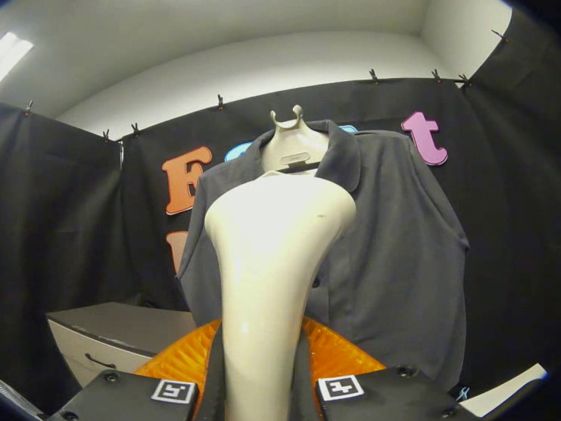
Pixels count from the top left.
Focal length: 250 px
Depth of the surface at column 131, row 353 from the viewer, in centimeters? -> 34 cm.
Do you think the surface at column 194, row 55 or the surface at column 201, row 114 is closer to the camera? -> The surface at column 201, row 114.
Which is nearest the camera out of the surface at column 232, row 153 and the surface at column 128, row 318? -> The surface at column 128, row 318.
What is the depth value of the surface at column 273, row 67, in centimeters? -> 141 cm.
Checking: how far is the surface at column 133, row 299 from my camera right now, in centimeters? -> 109 cm.
